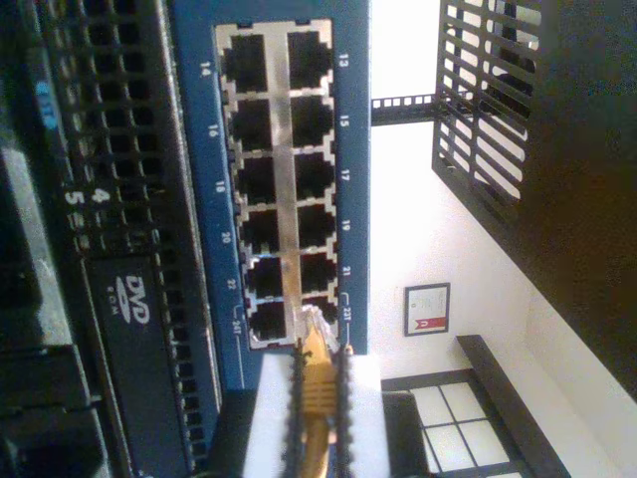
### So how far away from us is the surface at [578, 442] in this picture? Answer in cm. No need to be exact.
Looks like 387cm.

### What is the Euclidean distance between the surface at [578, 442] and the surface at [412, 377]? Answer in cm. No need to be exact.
They're about 123cm apart.

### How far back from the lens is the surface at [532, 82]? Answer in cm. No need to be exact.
Maybe 38cm.

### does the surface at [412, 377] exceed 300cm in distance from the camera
Yes.

